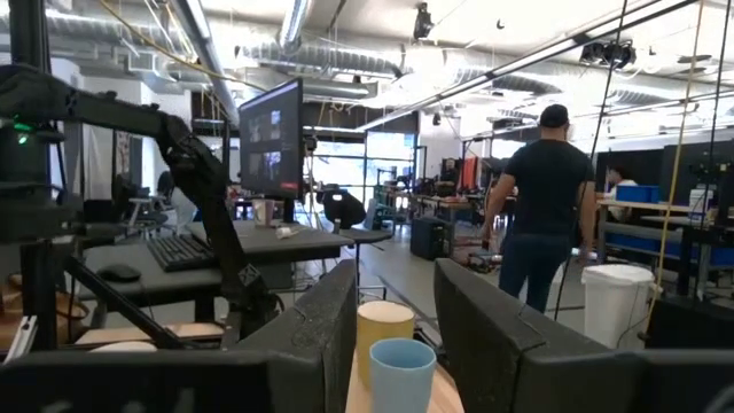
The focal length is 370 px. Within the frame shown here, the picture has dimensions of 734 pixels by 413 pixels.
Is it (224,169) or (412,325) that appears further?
(224,169)

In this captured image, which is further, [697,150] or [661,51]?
[661,51]

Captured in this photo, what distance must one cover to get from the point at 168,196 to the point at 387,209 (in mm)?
3072

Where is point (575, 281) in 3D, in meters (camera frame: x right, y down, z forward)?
(2.400, 0.826, 4.208)

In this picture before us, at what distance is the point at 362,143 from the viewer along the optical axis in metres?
5.713

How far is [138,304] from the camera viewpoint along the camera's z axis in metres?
0.936

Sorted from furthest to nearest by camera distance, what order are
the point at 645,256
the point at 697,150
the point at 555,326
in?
the point at 645,256 > the point at 697,150 > the point at 555,326

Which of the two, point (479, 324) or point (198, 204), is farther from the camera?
point (198, 204)

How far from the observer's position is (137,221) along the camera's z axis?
4.685 m

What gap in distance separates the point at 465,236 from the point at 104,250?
4.857m

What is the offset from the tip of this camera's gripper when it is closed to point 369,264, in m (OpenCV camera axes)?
(0.066, 0.686, 4.634)

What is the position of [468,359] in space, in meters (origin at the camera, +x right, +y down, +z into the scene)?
(0.023, 0.033, 0.081)

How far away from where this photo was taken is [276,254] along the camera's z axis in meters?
1.173

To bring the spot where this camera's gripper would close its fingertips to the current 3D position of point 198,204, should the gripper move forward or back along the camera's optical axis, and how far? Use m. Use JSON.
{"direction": "forward", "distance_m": 0.543}

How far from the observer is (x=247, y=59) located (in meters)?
4.596

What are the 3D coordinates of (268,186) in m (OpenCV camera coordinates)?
(-0.341, -0.081, 1.342)

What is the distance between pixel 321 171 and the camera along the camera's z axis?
5.650 meters

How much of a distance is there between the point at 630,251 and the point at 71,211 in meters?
4.258

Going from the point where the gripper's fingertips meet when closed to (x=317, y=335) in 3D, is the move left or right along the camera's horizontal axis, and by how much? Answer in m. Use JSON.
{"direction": "left", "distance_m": 0.018}

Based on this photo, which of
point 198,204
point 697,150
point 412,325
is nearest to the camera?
point 412,325

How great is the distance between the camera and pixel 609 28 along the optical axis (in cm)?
355.3

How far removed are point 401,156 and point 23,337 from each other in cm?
538.2

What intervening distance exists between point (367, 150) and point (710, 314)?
4.472m

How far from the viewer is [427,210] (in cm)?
582.6

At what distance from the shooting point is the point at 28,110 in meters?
0.413

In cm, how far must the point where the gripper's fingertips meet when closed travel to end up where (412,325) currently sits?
49.6

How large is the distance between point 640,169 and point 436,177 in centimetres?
255.0
